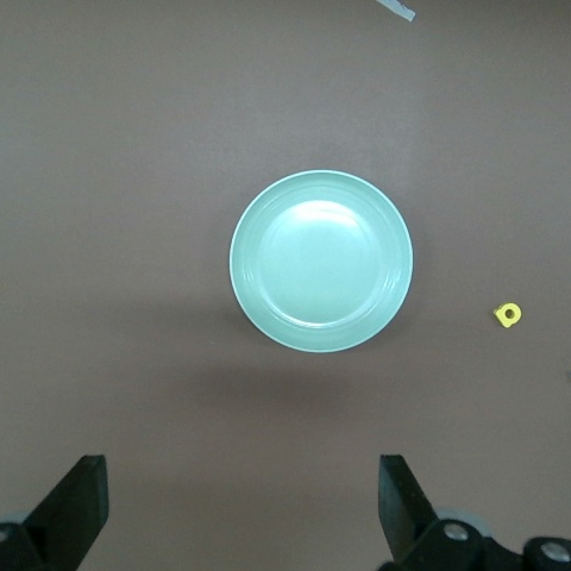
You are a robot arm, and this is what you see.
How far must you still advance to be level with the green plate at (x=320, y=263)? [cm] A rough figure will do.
36
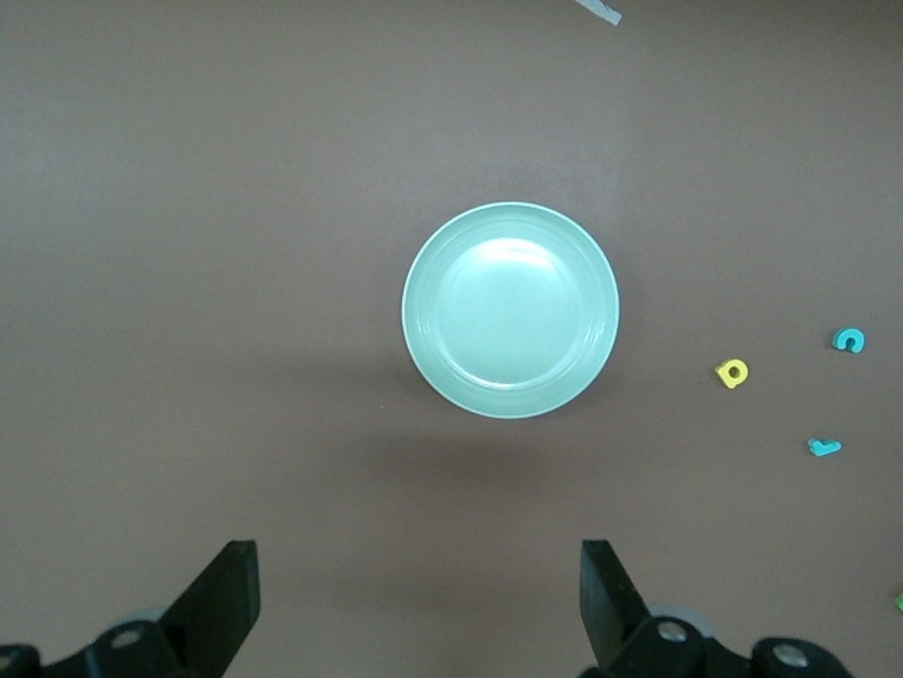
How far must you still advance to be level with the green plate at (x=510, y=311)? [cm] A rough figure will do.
36
